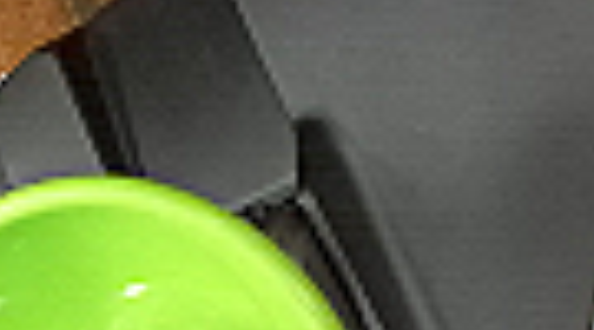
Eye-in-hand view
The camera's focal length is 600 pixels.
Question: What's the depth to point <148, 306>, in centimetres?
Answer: 16 cm

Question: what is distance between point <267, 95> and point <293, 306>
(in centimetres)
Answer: 36 cm

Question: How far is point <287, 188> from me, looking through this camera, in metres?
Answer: 0.48 m

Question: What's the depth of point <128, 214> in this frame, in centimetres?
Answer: 14 cm

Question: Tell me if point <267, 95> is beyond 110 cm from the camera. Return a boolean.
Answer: false

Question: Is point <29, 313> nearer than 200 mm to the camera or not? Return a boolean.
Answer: true

